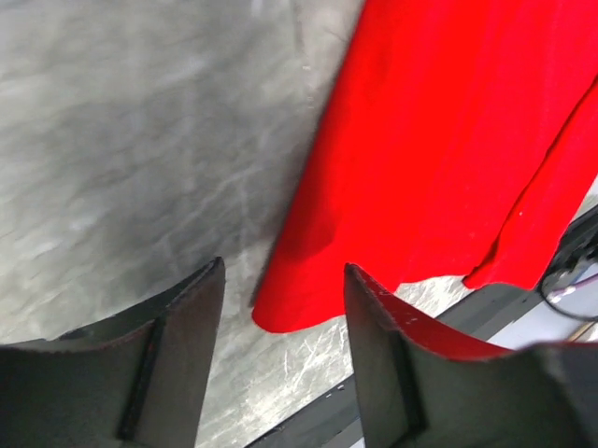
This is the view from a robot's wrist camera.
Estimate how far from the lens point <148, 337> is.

77 mm

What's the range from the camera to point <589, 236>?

380 mm

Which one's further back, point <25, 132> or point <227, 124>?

point <227, 124>

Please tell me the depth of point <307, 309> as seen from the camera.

178 mm

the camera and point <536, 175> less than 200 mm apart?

no

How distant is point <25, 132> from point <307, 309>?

131 mm

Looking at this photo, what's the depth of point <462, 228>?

240 mm

